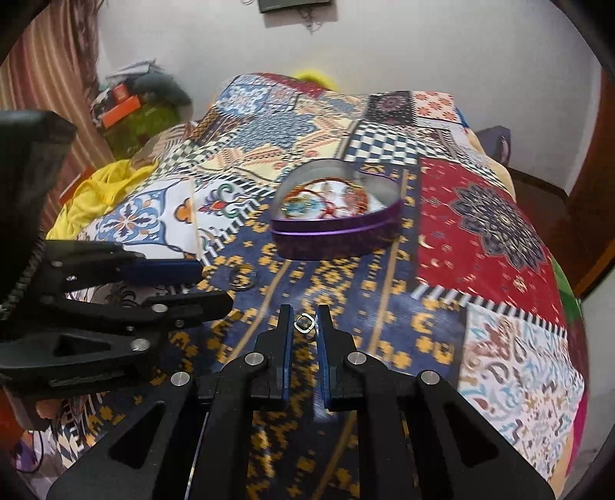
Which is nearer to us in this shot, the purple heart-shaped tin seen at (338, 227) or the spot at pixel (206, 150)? The purple heart-shaped tin seen at (338, 227).
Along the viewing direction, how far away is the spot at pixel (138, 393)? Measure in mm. 99 millimeters.
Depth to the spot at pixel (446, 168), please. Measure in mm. 225 millimeters.
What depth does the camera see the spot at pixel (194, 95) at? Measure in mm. 1309 millimeters.
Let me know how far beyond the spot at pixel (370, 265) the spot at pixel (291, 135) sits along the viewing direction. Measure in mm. 140 millimeters.
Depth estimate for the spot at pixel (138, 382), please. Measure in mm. 65 millimeters.
